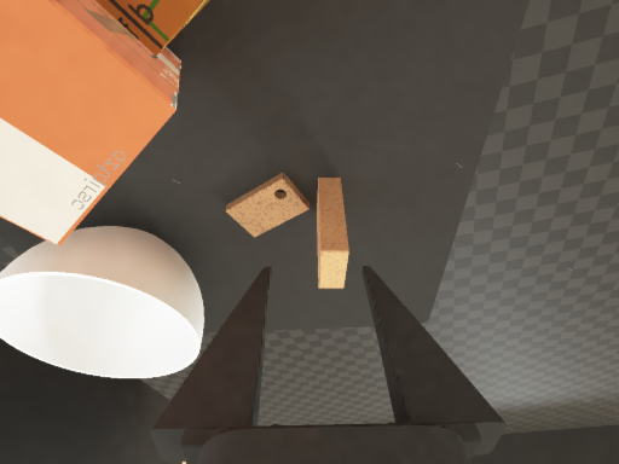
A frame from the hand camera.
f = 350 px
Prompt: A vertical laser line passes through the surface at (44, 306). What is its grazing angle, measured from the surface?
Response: 19 deg.

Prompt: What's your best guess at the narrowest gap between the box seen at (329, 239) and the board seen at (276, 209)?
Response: 6 mm.

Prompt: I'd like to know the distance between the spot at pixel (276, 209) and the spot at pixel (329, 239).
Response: 80 mm.

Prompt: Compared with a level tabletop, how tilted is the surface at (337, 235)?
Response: 90 deg.

